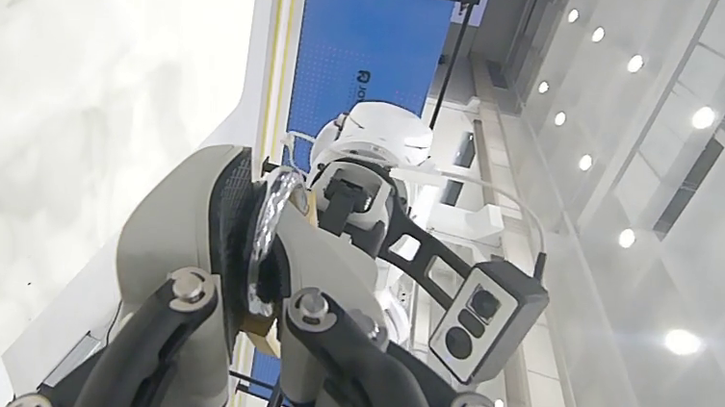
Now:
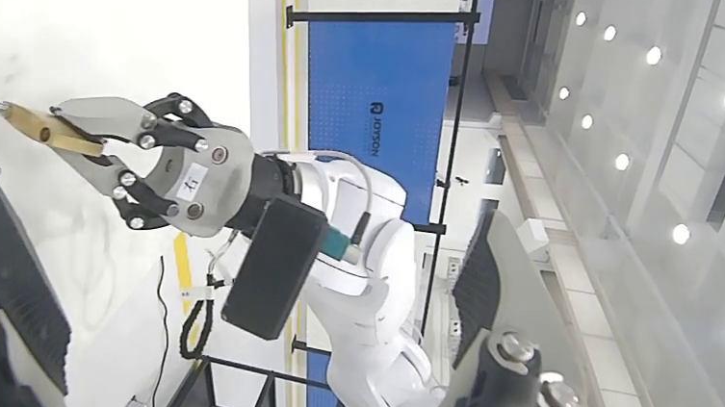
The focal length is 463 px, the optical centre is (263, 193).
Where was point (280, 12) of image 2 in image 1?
out of view
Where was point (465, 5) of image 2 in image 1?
out of view
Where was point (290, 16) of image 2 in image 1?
out of view
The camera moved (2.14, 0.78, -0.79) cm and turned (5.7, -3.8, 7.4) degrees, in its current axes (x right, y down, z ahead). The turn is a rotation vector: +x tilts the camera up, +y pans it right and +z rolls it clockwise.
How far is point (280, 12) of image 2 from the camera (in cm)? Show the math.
Same point in image 1: out of view, so can't triangulate
Depth by eye: about 284.8 cm
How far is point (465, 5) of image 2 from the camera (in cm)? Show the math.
Same point in image 1: out of view, so can't triangulate
Depth by eye: about 261.8 cm
